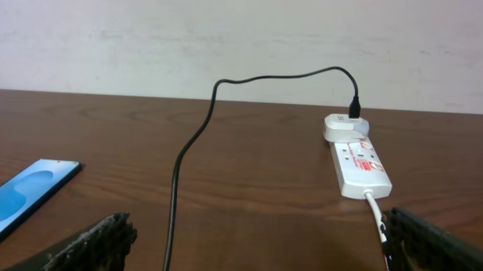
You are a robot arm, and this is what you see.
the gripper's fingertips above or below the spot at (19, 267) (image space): above
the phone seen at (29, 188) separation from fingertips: 39.1cm
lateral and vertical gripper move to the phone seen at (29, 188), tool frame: 30.1cm left, 13.1cm down
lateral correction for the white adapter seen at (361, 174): right
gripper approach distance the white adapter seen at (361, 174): 22.6cm
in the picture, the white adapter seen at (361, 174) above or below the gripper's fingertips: above
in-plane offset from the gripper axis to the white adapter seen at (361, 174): 14.8cm right, 11.4cm down
